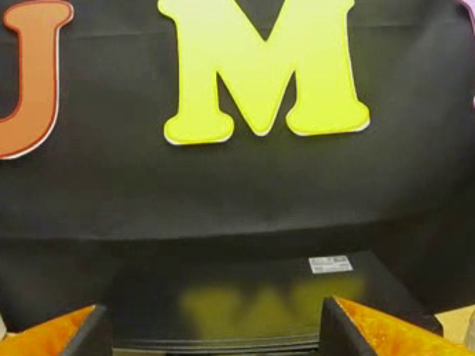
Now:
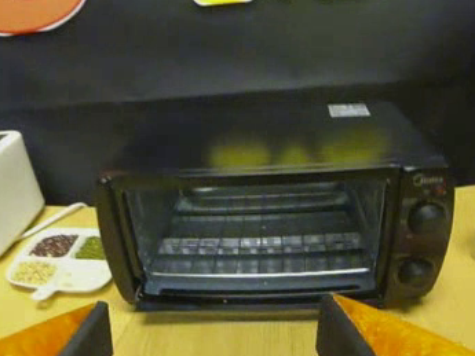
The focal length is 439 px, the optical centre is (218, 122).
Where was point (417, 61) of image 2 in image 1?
[395, 196]
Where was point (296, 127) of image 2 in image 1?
[273, 277]
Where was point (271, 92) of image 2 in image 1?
[245, 234]
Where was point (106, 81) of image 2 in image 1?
[71, 217]
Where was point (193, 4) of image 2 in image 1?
[165, 143]
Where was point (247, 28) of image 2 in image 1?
[221, 168]
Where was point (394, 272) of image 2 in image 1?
out of view
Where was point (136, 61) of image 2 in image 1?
[103, 197]
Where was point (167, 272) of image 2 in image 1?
out of view
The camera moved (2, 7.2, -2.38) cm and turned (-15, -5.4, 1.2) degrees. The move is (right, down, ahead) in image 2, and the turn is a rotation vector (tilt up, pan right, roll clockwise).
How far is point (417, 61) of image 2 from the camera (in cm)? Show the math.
Same point in image 1: (395, 196)
Lens distortion: too large to triangulate
Estimated depth ≈ 66.1 cm
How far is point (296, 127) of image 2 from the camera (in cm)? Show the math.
Same point in image 1: (273, 277)
Lens distortion: too large to triangulate
Estimated depth ≈ 46.6 cm
